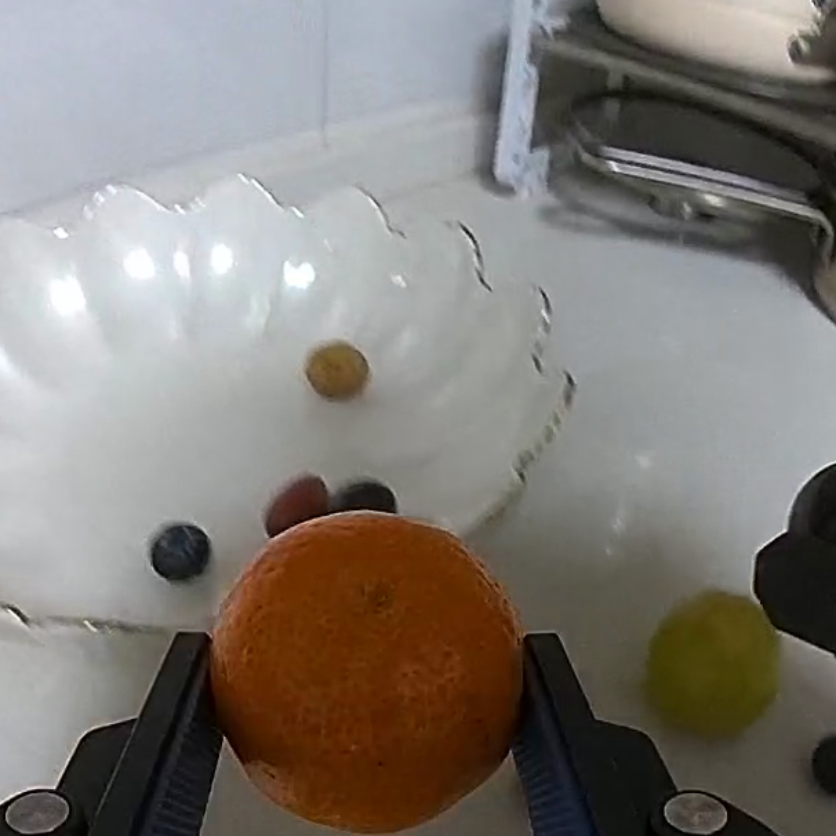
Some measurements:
If this photo were flipped left-to-right, on which side would the white scalloped bowl located at column 94, row 388 appear, left or right? Answer: right
Would a person facing the camera see the small orange fruit located at column 362, row 643 to the right of the small dark round fruit located at column 178, row 549? Answer: no
If the small orange fruit located at column 362, row 643 stays put and the small dark round fruit located at column 178, row 549 is nudged so they separate, which way is the small dark round fruit located at column 178, row 549 nudged, left or right, as the camera sees it? Answer: left
